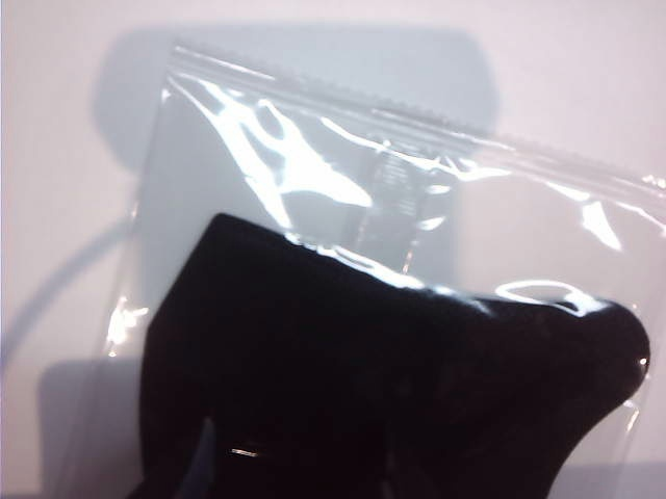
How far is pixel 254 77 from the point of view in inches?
3.67

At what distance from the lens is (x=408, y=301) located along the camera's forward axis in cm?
10.0

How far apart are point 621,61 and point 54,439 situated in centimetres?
14.1

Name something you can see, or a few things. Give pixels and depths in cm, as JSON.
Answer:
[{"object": "mask", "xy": [385, 384], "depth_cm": 10.0}]

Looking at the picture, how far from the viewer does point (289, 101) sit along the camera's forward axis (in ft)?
0.309

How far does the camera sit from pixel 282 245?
0.321 feet

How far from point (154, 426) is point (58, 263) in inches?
1.49

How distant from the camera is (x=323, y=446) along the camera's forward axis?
0.100 meters

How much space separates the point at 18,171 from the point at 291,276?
5.6cm

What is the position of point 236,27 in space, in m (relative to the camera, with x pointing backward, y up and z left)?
(-0.093, 0.043, 0.020)

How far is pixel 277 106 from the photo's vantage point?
0.094 m

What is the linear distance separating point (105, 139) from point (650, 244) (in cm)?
11.7

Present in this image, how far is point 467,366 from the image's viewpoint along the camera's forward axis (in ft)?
0.334

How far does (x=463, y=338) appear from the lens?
0.333 ft

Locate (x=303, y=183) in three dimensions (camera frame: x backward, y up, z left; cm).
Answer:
(-9.5, 1.3, 0.7)
